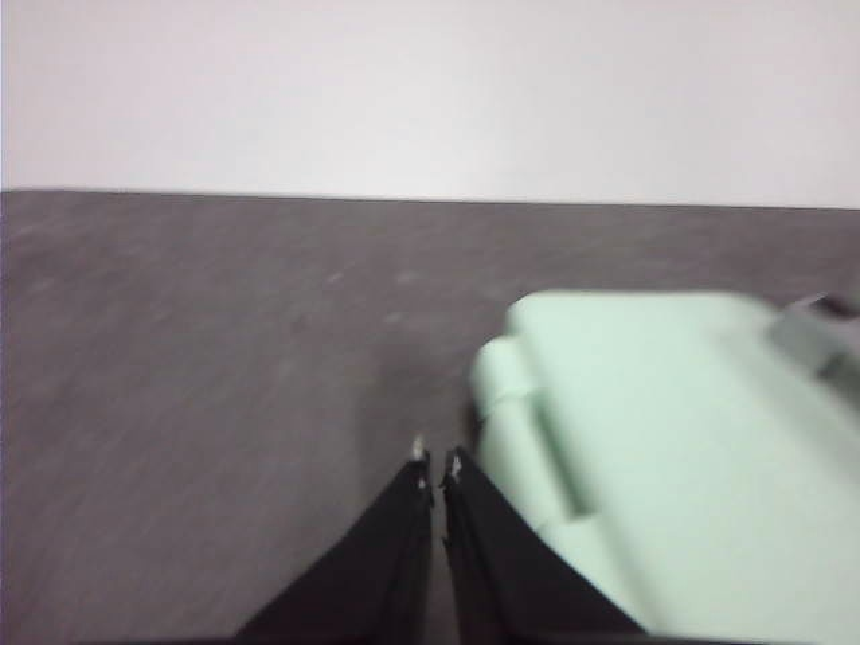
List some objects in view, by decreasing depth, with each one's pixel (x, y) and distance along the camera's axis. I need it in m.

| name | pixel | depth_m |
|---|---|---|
| gray metal object | [821, 332] | 0.291 |
| pale green plastic box | [664, 446] | 0.264 |

